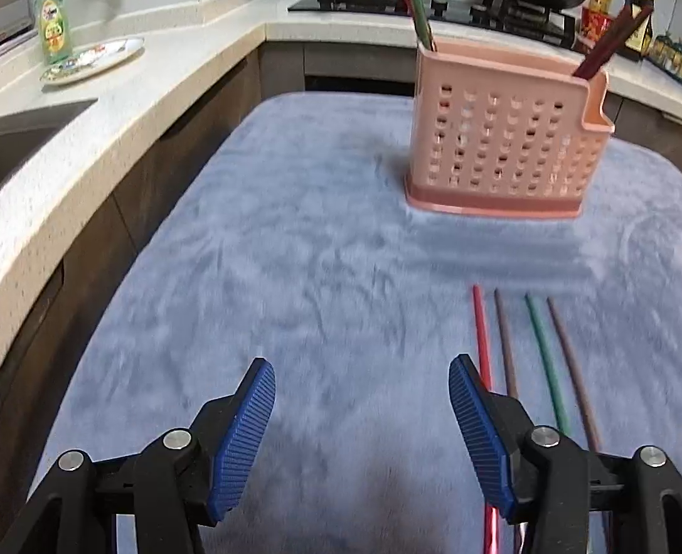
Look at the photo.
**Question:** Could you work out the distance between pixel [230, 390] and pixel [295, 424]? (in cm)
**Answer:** About 4.7 centimetres

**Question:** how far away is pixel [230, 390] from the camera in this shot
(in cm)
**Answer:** About 22.9 centimetres

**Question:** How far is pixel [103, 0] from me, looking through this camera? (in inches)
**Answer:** About 22.7 inches

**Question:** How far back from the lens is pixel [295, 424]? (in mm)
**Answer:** About 216 millimetres

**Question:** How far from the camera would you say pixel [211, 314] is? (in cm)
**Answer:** About 26.8 centimetres

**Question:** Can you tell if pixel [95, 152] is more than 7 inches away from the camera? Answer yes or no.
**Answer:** Yes

